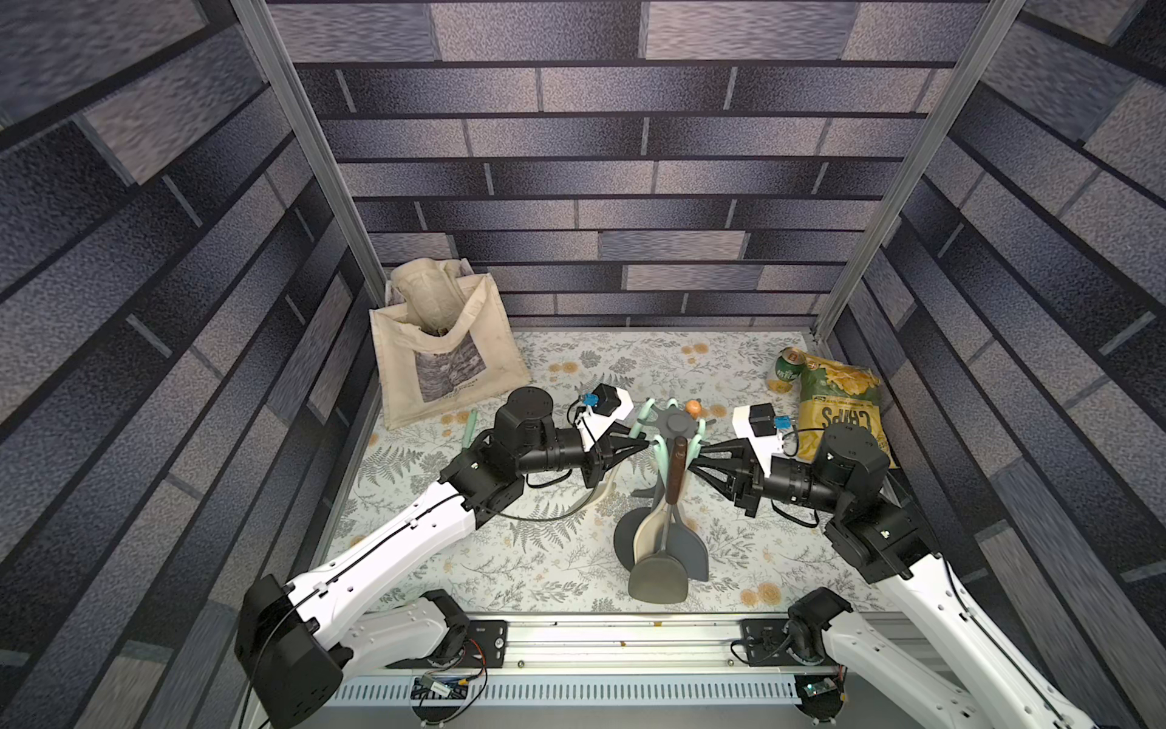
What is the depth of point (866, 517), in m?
0.514
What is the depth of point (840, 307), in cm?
118.2
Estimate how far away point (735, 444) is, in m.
0.600
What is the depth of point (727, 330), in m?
1.247
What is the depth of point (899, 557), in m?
0.477
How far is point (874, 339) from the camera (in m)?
1.051
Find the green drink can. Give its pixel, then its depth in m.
(791, 360), 1.022 m
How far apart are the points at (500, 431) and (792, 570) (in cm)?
65.4
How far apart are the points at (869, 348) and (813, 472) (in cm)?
68.7
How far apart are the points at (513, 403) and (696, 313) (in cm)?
83.7
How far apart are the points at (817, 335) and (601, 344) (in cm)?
62.3
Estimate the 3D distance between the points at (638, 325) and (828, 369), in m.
0.502
